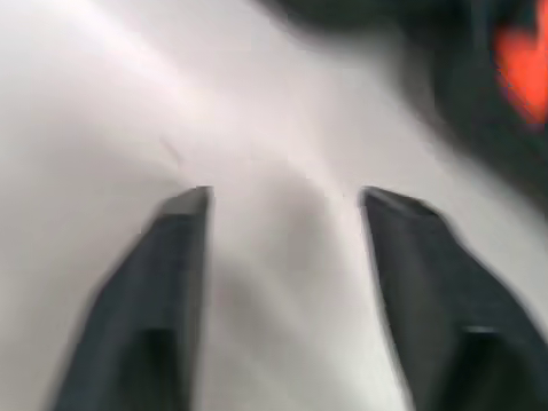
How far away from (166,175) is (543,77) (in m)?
0.116

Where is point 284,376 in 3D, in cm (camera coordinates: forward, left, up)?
(10.9, -0.2, -4.0)

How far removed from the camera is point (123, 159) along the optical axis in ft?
0.406

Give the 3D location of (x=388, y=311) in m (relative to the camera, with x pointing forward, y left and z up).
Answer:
(0.091, -0.022, -0.021)

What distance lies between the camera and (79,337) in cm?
6.3

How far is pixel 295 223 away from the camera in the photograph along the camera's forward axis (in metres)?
0.130

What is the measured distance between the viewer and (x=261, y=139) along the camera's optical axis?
13.7 centimetres

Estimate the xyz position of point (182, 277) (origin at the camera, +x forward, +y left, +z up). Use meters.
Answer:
(0.068, 0.014, -0.011)

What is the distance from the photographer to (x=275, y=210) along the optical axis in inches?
5.14

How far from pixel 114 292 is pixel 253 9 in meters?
0.116

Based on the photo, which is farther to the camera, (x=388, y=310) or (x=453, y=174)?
(x=453, y=174)

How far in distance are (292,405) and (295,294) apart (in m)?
0.026

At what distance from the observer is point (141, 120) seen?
0.129m

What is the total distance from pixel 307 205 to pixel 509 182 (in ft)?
0.236

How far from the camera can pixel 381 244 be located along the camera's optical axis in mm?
97

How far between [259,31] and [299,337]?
97mm

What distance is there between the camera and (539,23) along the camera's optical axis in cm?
13.7

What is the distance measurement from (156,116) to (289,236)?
52 mm

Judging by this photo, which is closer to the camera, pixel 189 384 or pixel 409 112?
pixel 189 384

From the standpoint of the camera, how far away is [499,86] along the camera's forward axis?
0.133 metres
